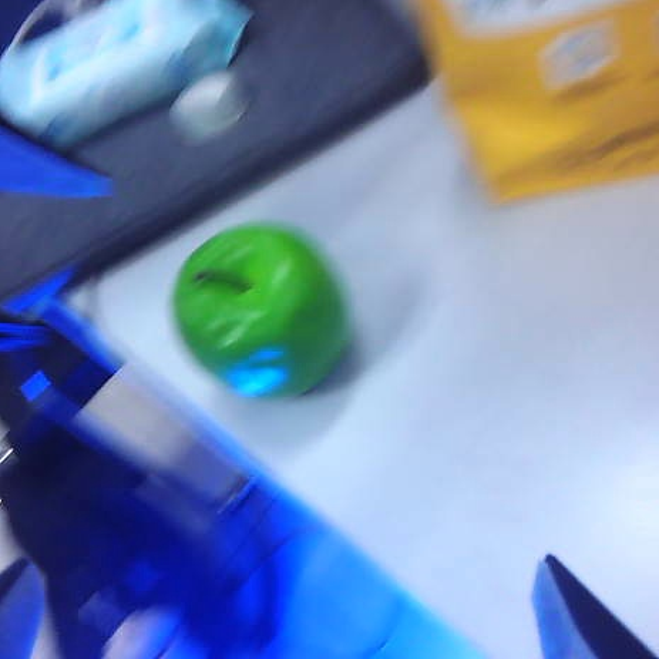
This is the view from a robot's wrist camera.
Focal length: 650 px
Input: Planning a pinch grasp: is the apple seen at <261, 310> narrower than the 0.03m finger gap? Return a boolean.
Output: False
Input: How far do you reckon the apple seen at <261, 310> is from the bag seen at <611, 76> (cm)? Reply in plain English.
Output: The bag seen at <611, 76> lies at a distance from the apple seen at <261, 310> of about 16.5cm.
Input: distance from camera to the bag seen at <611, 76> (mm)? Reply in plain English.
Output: The bag seen at <611, 76> lies at roughly 249mm from the camera.
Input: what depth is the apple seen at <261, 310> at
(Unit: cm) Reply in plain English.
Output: The estimated depth of the apple seen at <261, 310> from the camera is 27.0cm.
